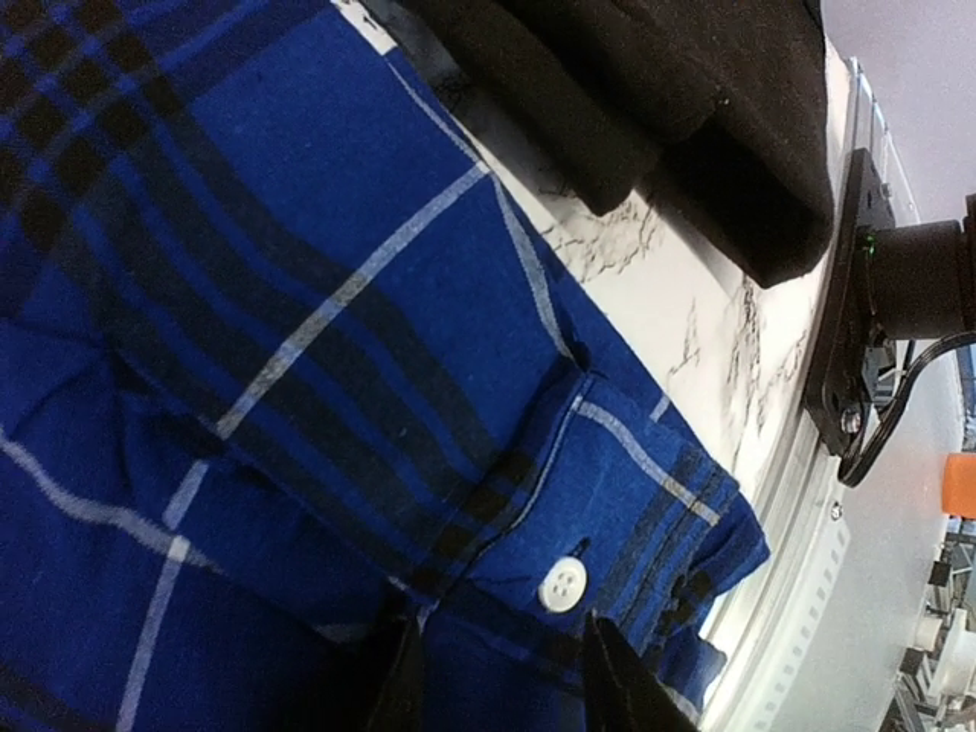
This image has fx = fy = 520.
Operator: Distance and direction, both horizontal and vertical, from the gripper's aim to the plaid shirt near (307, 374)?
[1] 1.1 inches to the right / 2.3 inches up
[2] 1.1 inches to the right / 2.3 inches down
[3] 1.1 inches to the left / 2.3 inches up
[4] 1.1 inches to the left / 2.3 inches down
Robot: 3
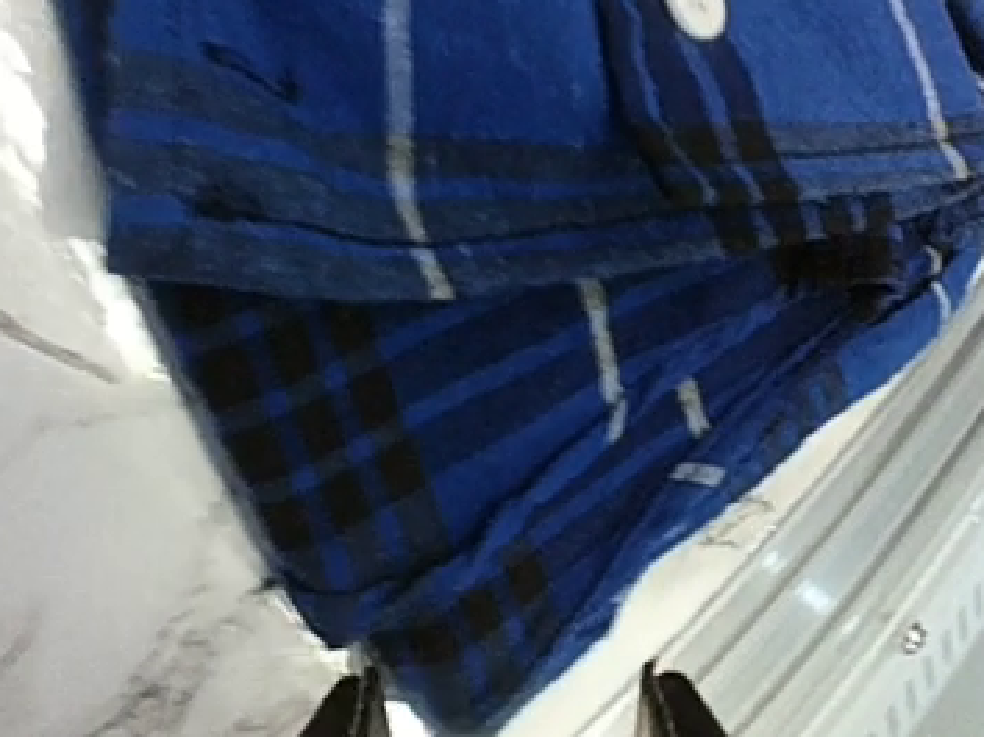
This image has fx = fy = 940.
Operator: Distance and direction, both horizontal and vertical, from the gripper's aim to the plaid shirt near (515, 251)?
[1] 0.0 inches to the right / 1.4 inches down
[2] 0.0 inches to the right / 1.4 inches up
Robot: 2
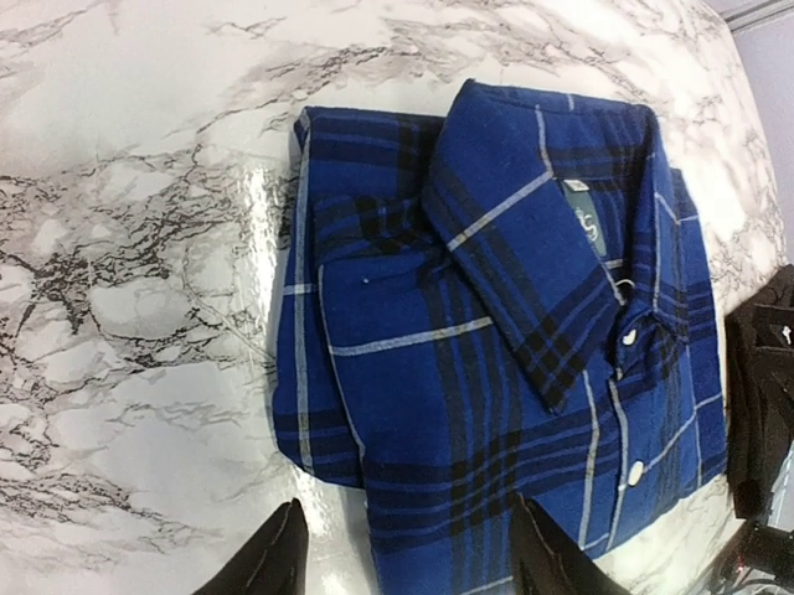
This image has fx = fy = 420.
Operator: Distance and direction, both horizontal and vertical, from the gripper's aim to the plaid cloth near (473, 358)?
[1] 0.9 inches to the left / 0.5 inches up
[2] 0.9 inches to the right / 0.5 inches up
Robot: 2
